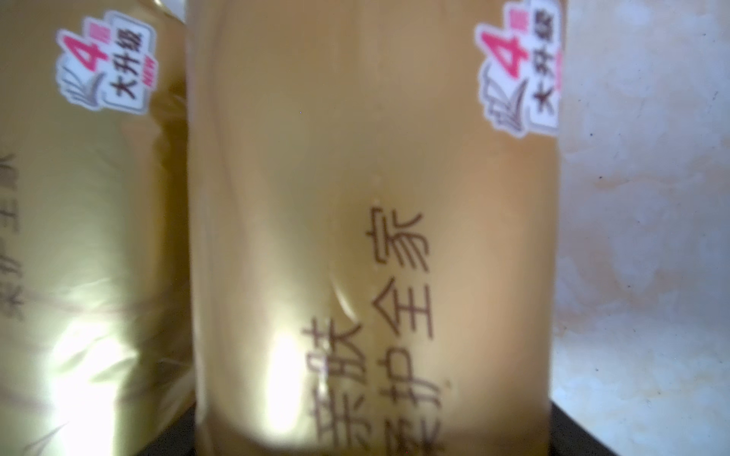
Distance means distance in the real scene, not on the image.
Measure how far pixel (x=238, y=420) and pixel (x=572, y=275) are from each other.
roughly 169 mm
Measure how far pixel (x=654, y=18) and pixel (x=578, y=32) are from each other.
roughly 41 mm
Measure how far pixel (x=553, y=356) and pixel (x=154, y=144) are from each other.
roughly 203 mm
Estimate the distance between the camera and pixel (x=594, y=246).
roughly 142 mm
Range to pixel (x=154, y=144)?
roughly 76 mm
Which lies at a shorter distance from the camera: pixel (x=238, y=420) or pixel (x=553, y=356)?
pixel (x=238, y=420)
